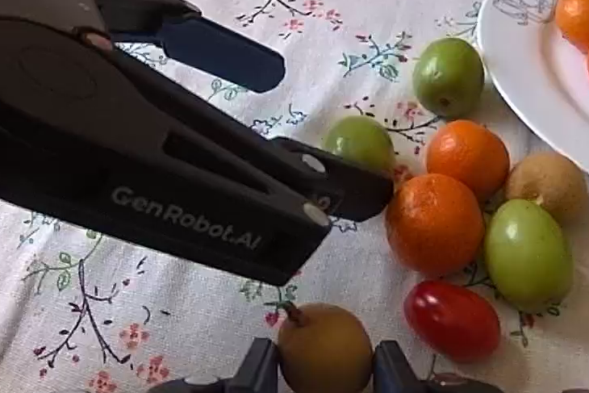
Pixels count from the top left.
Query: Starting from the centre of the picture, which direction leads away from the cherry tomato at pixel (453, 319), left or right?
1: left
2: right
Result: 1: left
Query: If the cherry tomato at pixel (453, 319) were pushed sideways toward the image's nearest edge, would it go right or left?
1: left
2: right
Result: 2: right
